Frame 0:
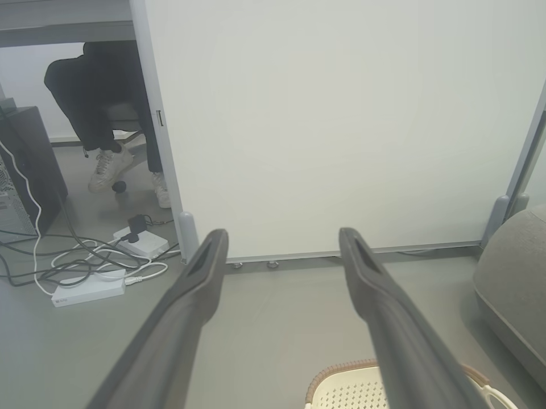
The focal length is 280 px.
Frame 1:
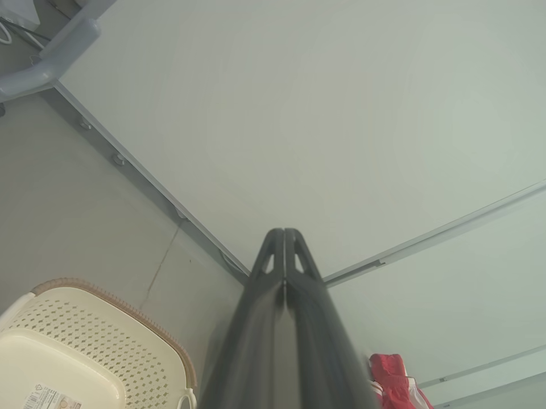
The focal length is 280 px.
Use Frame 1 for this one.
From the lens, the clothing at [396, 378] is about 560 mm away.
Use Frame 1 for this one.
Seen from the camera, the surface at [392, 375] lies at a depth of 568 mm.
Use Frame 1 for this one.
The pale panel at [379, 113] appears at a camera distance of 666 mm.
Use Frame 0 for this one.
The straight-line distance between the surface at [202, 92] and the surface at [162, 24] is 147 mm.
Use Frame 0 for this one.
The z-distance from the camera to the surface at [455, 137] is 709 mm.
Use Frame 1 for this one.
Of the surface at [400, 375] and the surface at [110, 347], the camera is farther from the surface at [400, 375].
